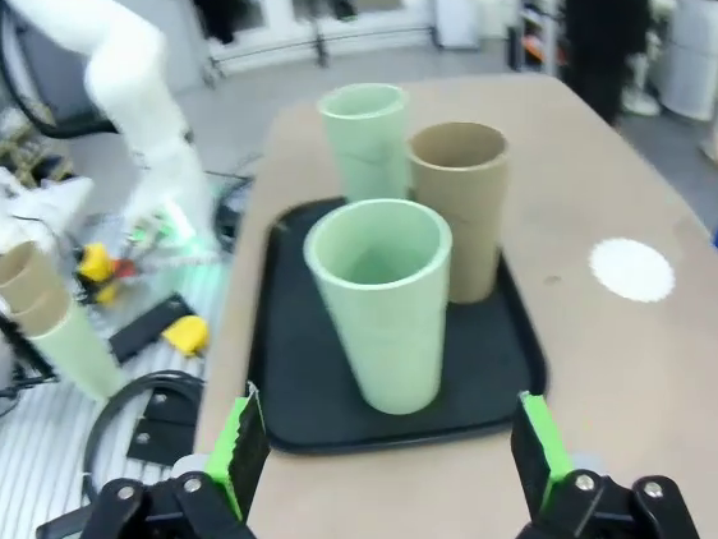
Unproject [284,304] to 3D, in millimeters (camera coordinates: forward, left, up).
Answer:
(477, 78, -36)

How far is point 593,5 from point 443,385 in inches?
80.00

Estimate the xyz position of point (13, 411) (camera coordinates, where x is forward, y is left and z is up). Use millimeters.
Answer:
(593, 579, -230)

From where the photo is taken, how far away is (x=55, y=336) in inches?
19.69

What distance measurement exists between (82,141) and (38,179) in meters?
0.856

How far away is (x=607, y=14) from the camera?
1.625 m

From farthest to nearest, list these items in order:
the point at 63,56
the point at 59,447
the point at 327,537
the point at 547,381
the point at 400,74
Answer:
1. the point at 63,56
2. the point at 400,74
3. the point at 59,447
4. the point at 547,381
5. the point at 327,537

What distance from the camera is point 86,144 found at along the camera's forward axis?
3.331 metres

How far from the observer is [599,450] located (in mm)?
310

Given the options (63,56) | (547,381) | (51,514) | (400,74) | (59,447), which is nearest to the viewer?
(547,381)

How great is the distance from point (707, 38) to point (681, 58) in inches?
9.15

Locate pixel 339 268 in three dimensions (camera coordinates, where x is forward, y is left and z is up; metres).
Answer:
(0.321, 0.014, 0.000)

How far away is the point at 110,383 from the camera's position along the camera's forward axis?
0.598 meters

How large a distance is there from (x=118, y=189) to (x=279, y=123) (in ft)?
7.267

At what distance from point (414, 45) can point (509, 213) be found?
3.720m

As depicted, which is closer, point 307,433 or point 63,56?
point 307,433

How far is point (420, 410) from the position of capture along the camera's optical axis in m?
0.363

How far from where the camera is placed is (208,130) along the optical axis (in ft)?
9.520

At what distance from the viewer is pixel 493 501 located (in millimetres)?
299

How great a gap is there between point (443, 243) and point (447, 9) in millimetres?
3766

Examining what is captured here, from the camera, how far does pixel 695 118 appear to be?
234.9 centimetres

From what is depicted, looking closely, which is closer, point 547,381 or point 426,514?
point 426,514
